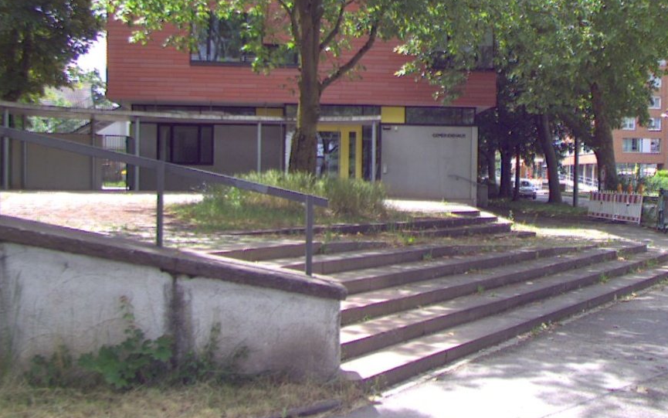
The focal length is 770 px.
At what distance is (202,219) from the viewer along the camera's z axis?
388 inches

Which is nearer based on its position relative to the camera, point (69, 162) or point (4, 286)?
point (4, 286)

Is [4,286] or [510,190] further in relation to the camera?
[510,190]

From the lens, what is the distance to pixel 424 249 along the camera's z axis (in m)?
8.51

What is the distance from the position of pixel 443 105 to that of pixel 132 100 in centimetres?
1222

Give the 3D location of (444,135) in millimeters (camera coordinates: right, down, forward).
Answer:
(4183, -2645, 28559)

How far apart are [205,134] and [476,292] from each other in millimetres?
27558

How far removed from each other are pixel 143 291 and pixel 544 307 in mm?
4234

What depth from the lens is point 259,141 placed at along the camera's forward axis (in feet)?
90.0

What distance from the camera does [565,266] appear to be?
31.8ft

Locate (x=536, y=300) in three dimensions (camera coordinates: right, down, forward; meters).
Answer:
(2.08, 0.90, 7.77)

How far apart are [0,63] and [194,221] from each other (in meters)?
22.5

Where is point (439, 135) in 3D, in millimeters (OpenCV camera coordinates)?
(4007, -2646, 28556)

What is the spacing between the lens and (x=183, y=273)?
184 inches

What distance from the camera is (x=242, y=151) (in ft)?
99.0

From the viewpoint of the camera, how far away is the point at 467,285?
762 cm

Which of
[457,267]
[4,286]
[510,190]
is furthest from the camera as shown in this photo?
[510,190]

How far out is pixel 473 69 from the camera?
91.6 ft

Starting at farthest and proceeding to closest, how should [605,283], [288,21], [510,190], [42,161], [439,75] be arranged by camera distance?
[510,190]
[42,161]
[439,75]
[288,21]
[605,283]

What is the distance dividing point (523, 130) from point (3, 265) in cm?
3779

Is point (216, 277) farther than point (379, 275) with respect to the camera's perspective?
No

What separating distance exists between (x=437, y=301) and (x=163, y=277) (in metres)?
3.05

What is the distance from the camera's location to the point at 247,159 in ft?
99.0
